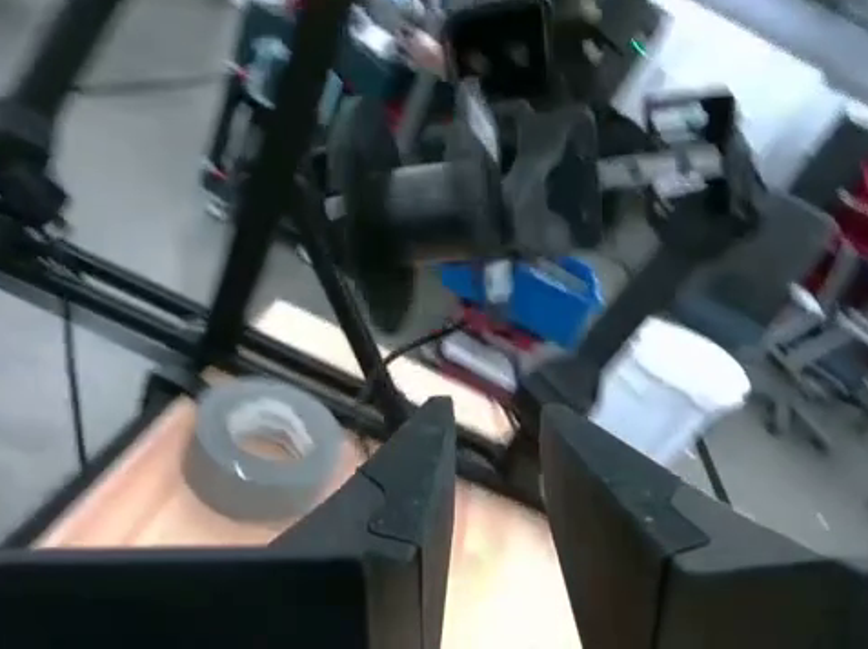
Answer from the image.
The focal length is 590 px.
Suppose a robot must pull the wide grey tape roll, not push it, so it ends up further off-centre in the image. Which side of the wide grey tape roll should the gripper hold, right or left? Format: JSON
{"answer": "left"}
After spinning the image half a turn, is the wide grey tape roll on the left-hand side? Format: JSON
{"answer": "no"}
